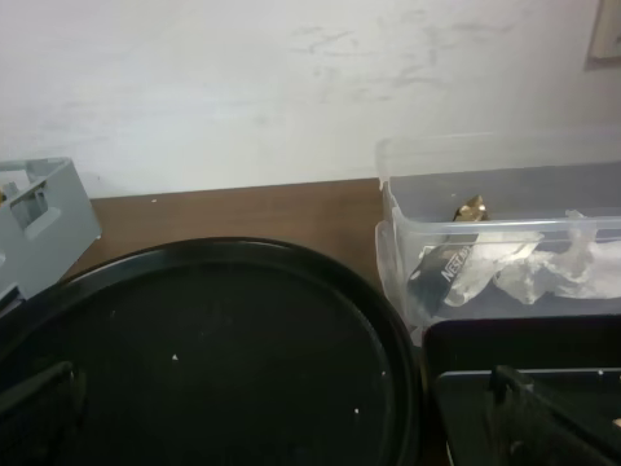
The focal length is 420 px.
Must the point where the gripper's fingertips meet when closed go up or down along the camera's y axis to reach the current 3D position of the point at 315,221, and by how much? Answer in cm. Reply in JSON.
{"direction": "up", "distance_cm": 4.8}

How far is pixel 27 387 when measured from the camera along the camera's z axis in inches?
2.90

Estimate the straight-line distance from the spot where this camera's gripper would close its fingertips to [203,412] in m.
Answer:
0.219

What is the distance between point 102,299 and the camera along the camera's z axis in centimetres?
40.2

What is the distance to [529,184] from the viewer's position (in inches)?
18.38

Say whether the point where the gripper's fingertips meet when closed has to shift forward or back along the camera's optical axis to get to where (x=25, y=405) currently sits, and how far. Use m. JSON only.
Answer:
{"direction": "back", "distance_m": 0.023}

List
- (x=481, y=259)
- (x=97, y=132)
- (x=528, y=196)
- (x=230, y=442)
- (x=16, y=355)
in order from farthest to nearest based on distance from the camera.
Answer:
(x=97, y=132) → (x=528, y=196) → (x=16, y=355) → (x=481, y=259) → (x=230, y=442)

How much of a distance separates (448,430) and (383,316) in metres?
0.099

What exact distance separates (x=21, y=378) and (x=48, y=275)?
5.51 inches

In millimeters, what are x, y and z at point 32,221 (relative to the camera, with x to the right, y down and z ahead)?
(-291, -12, 419)

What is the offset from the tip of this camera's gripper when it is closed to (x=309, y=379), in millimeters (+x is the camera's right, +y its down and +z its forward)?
(6, 71, 207)

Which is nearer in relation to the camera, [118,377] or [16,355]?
[118,377]

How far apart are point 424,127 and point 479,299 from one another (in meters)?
0.334

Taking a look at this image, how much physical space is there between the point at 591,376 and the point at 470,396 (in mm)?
85

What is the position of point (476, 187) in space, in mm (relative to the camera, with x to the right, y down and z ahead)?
(178, -49, 464)

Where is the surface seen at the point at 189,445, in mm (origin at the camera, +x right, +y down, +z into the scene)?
(-77, 136, 262)

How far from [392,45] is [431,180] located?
0.198 m

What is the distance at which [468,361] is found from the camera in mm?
299

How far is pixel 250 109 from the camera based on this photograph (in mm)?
574

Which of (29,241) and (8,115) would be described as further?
(8,115)

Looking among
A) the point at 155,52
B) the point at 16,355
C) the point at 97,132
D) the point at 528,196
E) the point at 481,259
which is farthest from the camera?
the point at 97,132

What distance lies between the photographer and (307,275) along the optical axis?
411 mm

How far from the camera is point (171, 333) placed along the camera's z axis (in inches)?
13.95

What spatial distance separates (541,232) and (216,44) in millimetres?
442

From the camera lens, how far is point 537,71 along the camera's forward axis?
1.803ft

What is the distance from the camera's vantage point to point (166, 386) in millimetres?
305

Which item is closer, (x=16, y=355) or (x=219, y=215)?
(x=16, y=355)
